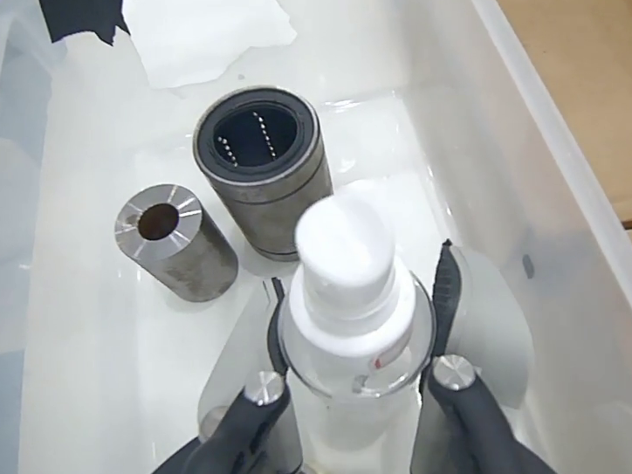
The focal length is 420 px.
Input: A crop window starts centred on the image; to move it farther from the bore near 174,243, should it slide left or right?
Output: right
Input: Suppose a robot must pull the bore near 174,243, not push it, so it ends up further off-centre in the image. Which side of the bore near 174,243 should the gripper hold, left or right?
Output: left
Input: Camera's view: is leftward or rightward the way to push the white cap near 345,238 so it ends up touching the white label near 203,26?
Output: leftward
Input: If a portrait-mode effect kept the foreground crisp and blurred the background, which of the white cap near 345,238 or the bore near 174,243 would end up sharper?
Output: the white cap
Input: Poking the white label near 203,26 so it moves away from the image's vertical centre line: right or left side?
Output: right
